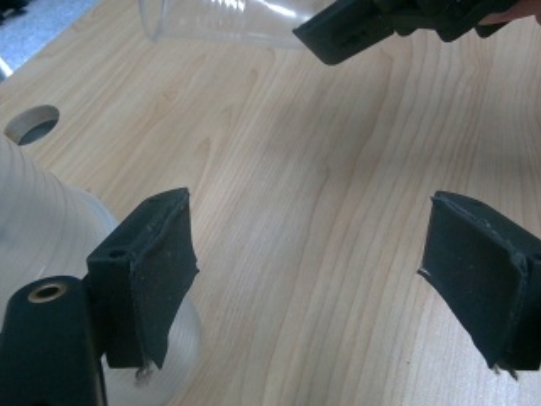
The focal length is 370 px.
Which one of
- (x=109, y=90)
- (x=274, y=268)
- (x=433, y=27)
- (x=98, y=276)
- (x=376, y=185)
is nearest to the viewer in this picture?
(x=98, y=276)

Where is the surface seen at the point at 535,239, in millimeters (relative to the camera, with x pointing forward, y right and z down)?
(73, 54, 7)

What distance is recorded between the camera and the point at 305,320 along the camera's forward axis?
0.614 ft

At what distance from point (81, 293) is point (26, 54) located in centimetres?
198.1

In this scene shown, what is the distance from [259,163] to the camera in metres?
0.253

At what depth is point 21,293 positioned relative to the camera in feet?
0.215

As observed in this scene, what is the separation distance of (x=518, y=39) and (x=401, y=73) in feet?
0.322

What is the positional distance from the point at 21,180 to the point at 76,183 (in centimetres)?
19.2

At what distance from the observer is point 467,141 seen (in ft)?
0.775

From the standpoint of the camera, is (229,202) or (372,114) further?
(372,114)

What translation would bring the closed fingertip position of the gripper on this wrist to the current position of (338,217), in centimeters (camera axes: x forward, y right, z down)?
(10.5, 3.0, 0.1)

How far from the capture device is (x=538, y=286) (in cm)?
6.7

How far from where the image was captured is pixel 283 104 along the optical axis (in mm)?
285

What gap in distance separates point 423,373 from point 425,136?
0.150 metres

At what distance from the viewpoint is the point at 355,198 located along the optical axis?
0.224 metres

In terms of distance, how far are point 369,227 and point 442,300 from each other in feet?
0.177

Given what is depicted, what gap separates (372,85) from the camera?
0.923ft

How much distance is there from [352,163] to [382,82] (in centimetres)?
8.5

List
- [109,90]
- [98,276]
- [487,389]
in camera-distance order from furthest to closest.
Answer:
[109,90], [487,389], [98,276]

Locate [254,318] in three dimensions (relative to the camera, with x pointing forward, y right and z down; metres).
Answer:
(0.192, -0.008, 0.061)

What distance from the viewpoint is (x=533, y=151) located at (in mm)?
224

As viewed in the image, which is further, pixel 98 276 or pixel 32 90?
pixel 32 90

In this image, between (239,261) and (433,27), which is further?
(239,261)

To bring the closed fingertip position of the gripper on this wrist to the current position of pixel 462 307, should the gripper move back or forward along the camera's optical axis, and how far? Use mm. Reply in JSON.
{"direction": "back", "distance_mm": 28}

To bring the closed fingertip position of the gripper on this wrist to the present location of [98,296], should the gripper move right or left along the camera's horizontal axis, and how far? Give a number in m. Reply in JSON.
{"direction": "left", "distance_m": 0.043}

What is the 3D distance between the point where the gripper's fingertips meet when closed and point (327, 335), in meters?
0.091

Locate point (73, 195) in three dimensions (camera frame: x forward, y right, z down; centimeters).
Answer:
(11.9, -6.3, -0.2)
